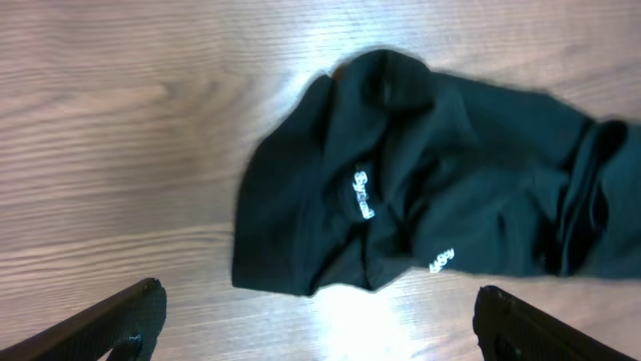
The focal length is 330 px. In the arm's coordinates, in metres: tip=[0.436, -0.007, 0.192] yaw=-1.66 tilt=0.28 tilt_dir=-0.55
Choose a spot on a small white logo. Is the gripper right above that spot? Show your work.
Small white logo: pixel (359, 175)
Going straight down, the gripper lands at: (293, 177)
Gap right in the image ≈ 0.051 m
Gap up in the image ≈ 0.005 m
Image right, in the arm's axes = (cos(yaw), sin(yaw)) = (cos(-1.66), sin(-1.66)) = (-0.089, -0.996)
Image up, in the arm's axes = (-sin(yaw), cos(yaw)) = (0.996, -0.089)
Move = gap right · image right + gap up · image up = 0.051 · (-0.089, -0.996) + 0.005 · (0.996, -0.089) = (0.000, -0.051) m
Goal = tip + move = (0.436, -0.007) + (0.000, -0.051) = (0.436, -0.058) m
Length of the move = √(0.000² + (-0.051)²) = 0.051 m
Lined up (within 0.02 m)? 0.051 ≥ 0.02, so no
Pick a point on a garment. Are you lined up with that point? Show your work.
Garment: pixel (428, 169)
Going straight down, the gripper lands at: (293, 177)
Gap right in the image ≈ 0.107 m
Gap up in the image ≈ 0.009 m
Image right, in the arm's axes = (cos(yaw), sin(yaw)) = (cos(-1.66), sin(-1.66)) = (-0.089, -0.996)
Image up, in the arm's axes = (-sin(yaw), cos(yaw)) = (0.996, -0.089)
Move = gap right · image right + gap up · image up = 0.107 · (-0.089, -0.996) + 0.009 · (0.996, -0.089) = (-0.001, -0.107) m
Goal = tip + move = (0.436, -0.007) + (-0.001, -0.107) = (0.435, -0.114) m
Length of the move = √((-0.001)² + (-0.107)²) = 0.107 m
Lined up (within 0.02 m)? 0.107 ≥ 0.02, so no
